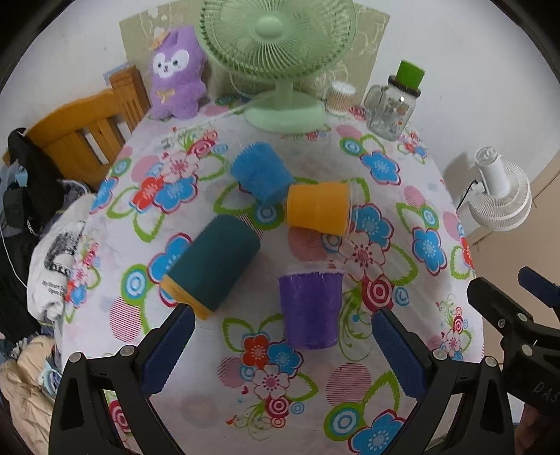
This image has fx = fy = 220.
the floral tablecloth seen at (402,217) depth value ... 31 cm
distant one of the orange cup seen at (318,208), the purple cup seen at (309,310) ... The orange cup
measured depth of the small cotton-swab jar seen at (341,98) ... 38 cm
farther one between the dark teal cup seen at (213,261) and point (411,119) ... Point (411,119)
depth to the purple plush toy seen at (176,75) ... 30 cm
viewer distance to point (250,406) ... 19 cm
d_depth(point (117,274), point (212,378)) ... 4 cm
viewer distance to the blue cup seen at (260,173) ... 26 cm
